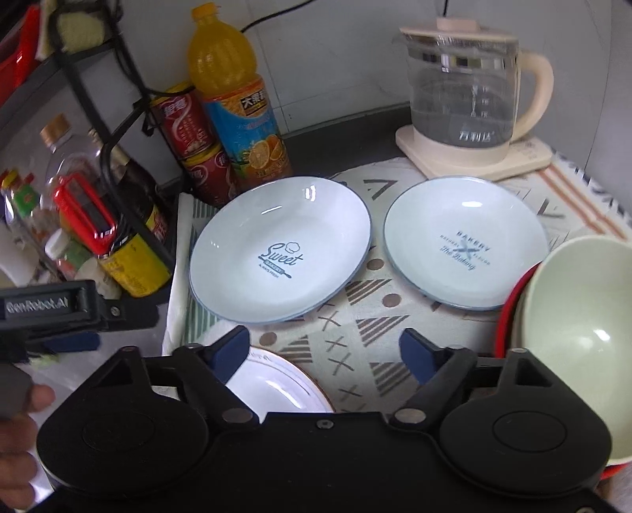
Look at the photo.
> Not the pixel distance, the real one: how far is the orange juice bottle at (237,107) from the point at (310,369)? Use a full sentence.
The distance separating the orange juice bottle at (237,107) and the point at (310,369) is roughly 28.1 cm.
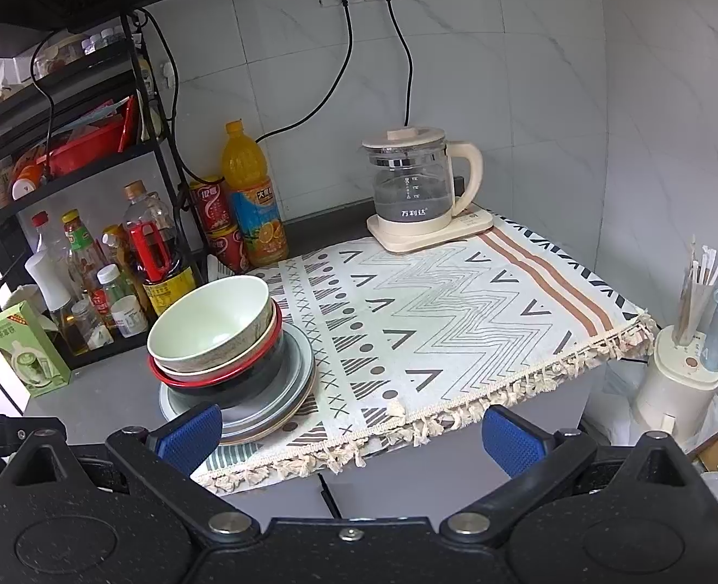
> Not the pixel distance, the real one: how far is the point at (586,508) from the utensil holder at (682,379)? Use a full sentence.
The distance separating the point at (586,508) and the utensil holder at (682,379) is roughly 86.0 cm.
